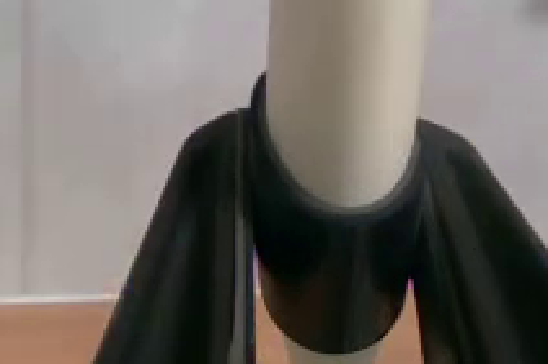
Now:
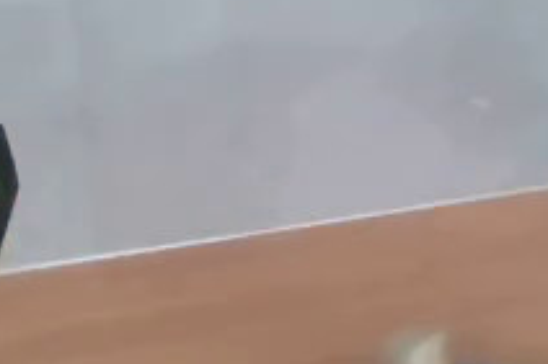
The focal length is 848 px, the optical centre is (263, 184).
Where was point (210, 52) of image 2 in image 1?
[171, 94]
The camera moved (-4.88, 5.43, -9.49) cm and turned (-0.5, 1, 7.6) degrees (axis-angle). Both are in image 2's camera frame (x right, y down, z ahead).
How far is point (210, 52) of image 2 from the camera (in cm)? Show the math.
Same point in image 1: (171, 94)
Lens distortion: small
With the camera's turn undone = (171, 94) rotated by (0.5, -1, -7.6) degrees = (144, 100)
Shift in x = 144 - 210 = -66 px
Pixels from centre = 144 - 263 = -119 px
Depth = (focal length × move right - pixels from centre × move ahead) / shift = (848 × (-4.88) - (-119) × (-9.49)) / (-66) = (-4138.24 - 1129.31) / (-66) = -5267.55 / (-66) = 79.8 cm
